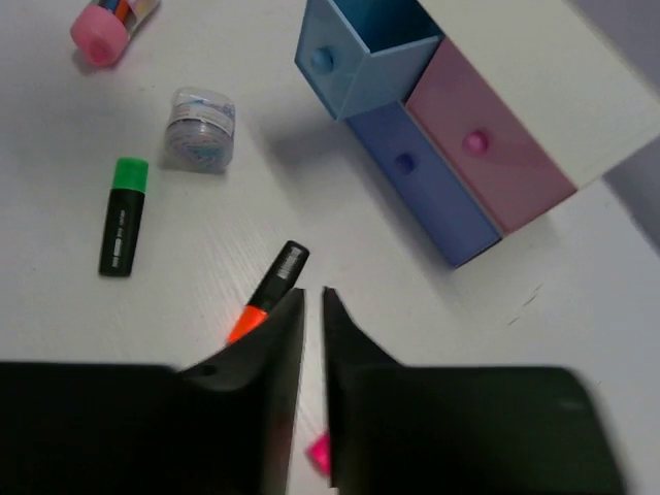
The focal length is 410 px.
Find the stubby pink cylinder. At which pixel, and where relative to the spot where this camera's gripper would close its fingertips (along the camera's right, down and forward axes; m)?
[108,26], offset (-0.201, -0.230, 0.224)

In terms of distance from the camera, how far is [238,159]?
0.398 meters

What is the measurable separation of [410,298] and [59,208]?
1.043ft

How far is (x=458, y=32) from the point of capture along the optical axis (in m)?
0.309

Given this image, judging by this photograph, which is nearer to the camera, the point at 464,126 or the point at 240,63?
the point at 464,126

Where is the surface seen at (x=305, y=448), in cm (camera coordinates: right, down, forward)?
(-1.9, 15.0, 31.0)

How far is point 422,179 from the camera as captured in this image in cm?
39.5

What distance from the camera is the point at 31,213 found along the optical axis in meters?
0.324

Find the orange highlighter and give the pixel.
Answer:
(270,289)

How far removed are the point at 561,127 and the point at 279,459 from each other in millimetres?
311

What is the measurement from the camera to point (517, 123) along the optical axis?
291mm

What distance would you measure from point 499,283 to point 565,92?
19.2cm

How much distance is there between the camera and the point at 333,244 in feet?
1.273

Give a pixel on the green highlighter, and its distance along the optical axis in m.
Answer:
(125, 215), 0.329 m

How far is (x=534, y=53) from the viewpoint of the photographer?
32.9 centimetres

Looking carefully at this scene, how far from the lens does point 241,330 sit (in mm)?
322

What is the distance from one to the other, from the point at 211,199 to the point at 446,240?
0.231m

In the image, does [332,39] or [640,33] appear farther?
[640,33]

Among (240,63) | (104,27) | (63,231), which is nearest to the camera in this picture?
(63,231)

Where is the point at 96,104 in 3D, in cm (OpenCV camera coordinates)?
(-22.2, -14.1, 37.9)
